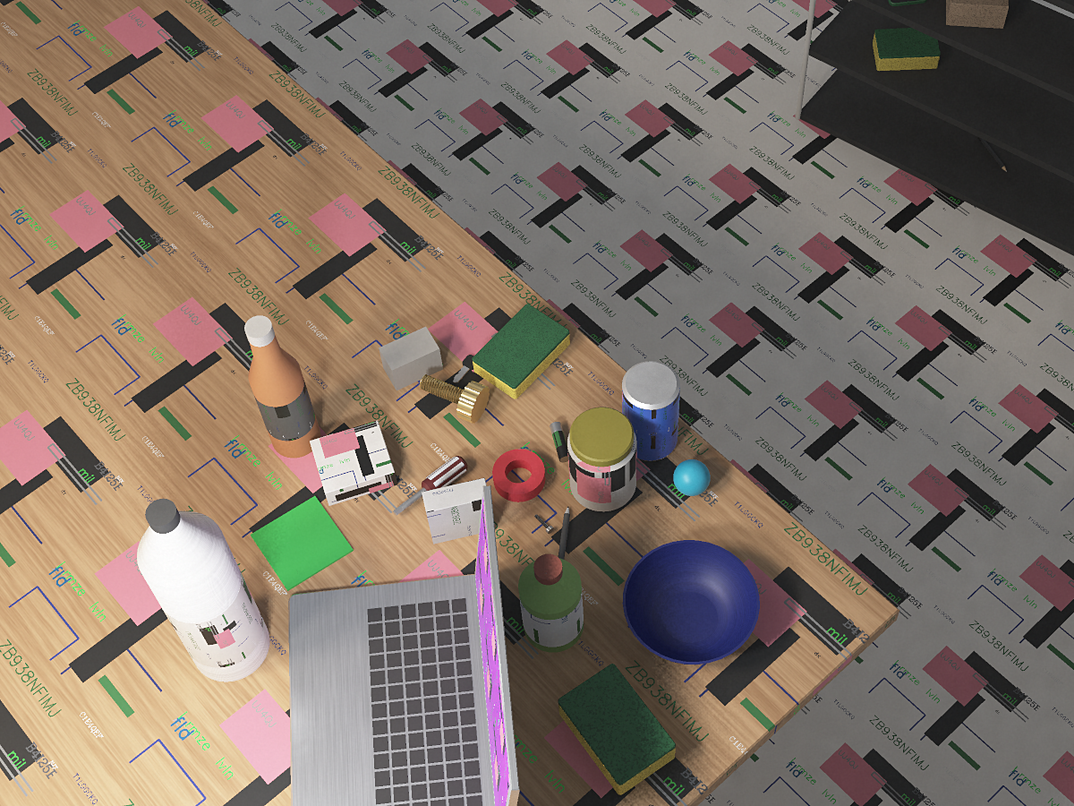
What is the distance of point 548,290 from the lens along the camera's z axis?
2985 millimetres

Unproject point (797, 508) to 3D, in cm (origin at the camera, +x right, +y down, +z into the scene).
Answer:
(45.3, 18.3, 270.4)

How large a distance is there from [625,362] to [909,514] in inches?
23.01

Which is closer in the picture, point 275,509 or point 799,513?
point 275,509

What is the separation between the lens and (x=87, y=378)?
1958 millimetres

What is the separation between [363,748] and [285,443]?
1.272 feet

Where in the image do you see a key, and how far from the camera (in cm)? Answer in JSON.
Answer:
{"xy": [464, 369], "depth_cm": 193.3}

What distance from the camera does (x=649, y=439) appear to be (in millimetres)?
1806

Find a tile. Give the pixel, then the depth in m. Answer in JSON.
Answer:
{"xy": [302, 543], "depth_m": 1.812}

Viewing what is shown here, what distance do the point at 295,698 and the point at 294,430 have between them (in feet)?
1.044

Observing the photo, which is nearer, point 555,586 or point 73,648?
point 555,586

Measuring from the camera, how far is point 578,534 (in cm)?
180.4

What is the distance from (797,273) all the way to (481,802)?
5.266 feet

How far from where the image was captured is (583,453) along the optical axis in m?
1.727

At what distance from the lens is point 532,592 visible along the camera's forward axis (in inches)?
64.60

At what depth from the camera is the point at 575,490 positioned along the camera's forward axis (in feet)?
5.913

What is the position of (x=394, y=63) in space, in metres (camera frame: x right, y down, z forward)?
(-0.305, -0.726, 3.332)

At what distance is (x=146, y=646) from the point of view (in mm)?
1755

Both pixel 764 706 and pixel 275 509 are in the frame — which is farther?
pixel 275 509
